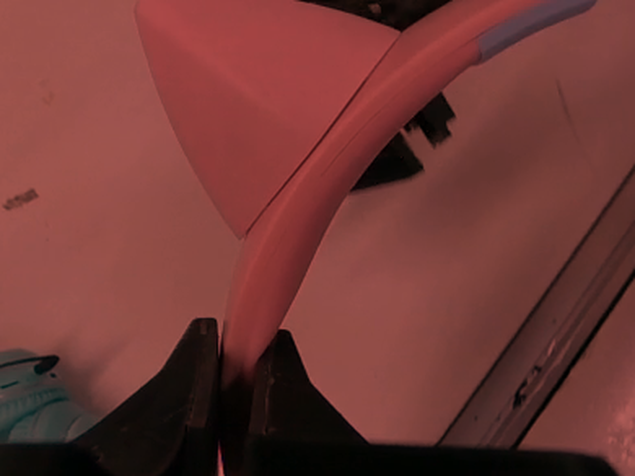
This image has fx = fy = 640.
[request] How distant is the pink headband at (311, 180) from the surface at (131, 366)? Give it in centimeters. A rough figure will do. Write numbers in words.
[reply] Forty centimetres
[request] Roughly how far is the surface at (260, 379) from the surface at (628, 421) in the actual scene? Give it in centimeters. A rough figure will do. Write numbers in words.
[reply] Forty-one centimetres
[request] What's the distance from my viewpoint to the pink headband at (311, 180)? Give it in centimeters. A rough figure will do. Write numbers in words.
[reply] Twelve centimetres
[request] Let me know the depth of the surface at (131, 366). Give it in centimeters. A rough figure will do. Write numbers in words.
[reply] Forty-seven centimetres
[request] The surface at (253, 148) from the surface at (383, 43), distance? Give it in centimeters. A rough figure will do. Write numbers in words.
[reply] Three centimetres
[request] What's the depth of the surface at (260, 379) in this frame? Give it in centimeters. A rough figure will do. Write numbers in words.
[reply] Ten centimetres
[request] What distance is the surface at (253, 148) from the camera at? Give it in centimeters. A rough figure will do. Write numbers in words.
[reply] Twelve centimetres
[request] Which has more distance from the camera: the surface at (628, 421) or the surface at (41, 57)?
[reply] The surface at (41, 57)
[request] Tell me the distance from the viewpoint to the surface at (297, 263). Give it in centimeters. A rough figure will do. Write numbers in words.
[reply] Twelve centimetres
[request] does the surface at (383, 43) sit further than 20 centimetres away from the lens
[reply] No
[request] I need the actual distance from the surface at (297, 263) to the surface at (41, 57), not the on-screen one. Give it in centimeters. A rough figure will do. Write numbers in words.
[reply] Fifty-five centimetres
